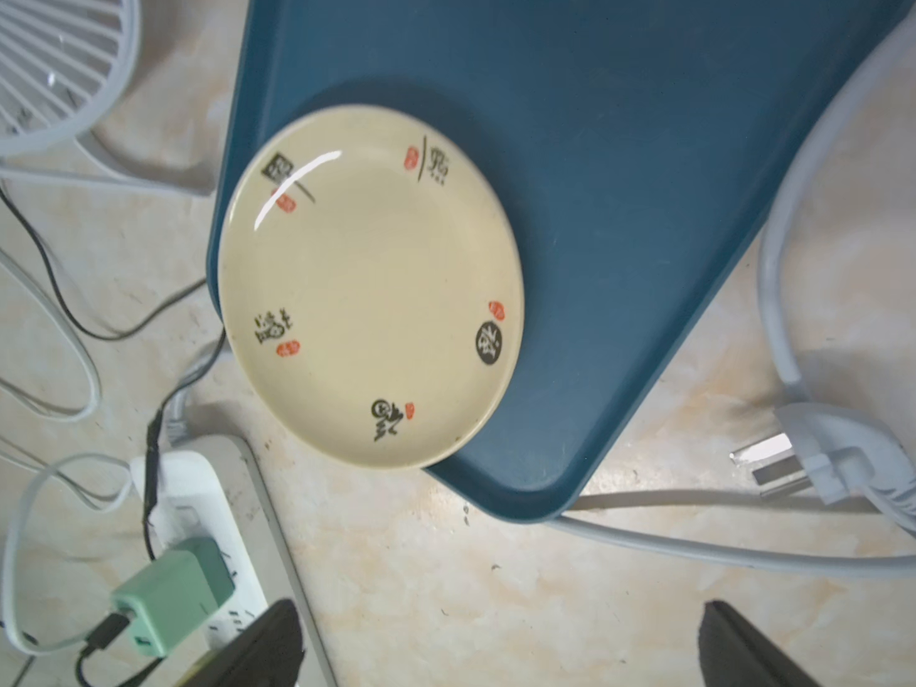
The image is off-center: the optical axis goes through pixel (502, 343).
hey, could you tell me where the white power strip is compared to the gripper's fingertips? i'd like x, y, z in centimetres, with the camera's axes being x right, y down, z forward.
(-18.6, 1.8, 15.7)

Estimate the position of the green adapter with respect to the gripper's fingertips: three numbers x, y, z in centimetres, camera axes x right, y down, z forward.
(-18.5, 7.1, 14.1)

